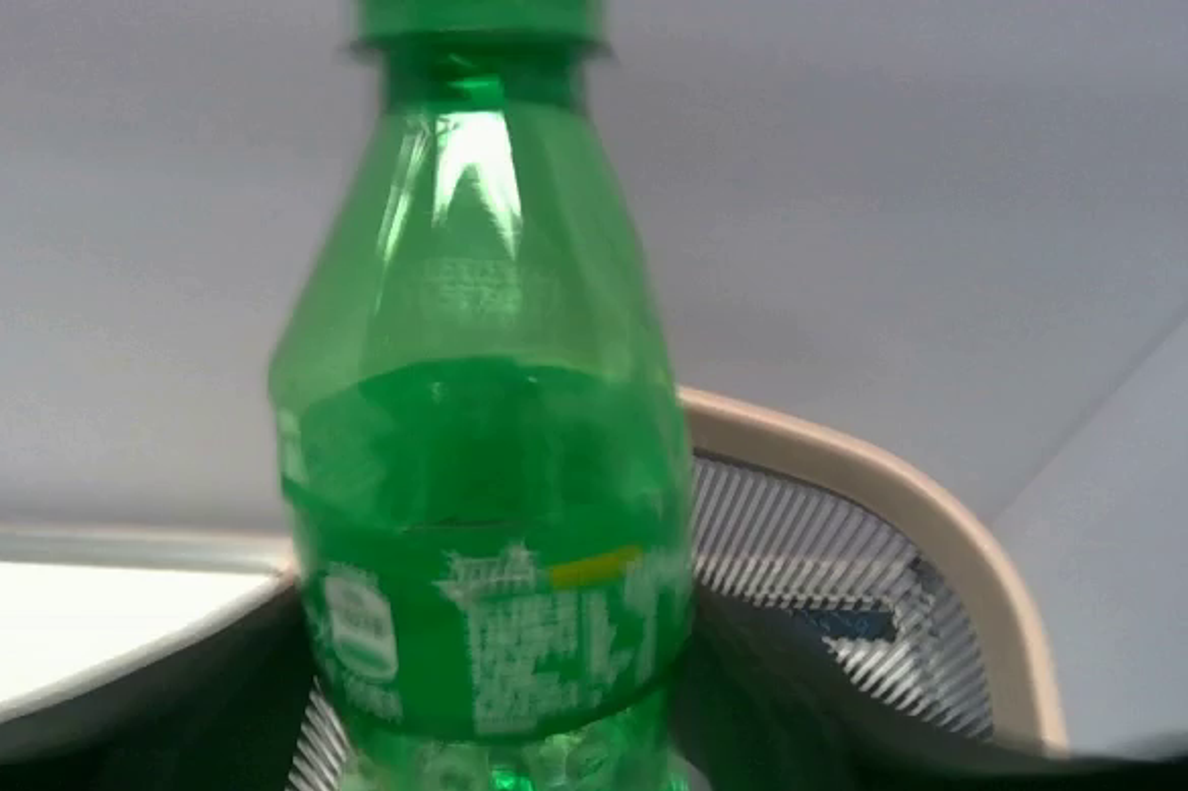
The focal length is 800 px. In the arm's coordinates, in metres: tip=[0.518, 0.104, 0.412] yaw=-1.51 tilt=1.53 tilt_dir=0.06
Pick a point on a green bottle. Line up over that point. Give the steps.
Green bottle: pixel (485, 458)
Going straight down, the gripper lands at: (503, 588)
Gap right in the image: about -0.003 m
Gap up in the image: about -0.013 m, ignoring height (the point only appears above the landing spot because of the viewpoint)
Image right, in the arm's axes = (cos(yaw), sin(yaw)) = (cos(-1.51), sin(-1.51)) = (0.061, -0.998)
Image up, in the arm's axes = (-sin(yaw), cos(yaw)) = (0.998, 0.061)
Move = gap right * image right + gap up * image up = -0.003 * (0.061, -0.998) + (-0.013) * (0.998, 0.061) = (-0.013, 0.002) m
Target = tip + move = (0.518, 0.104) + (-0.013, 0.002) = (0.505, 0.106) m
Length of the move = sqrt((-0.013)^2 + 0.002^2) = 0.013 m
Lined up before moving (within 0.02 m)? 0.013 < 0.02, so yes
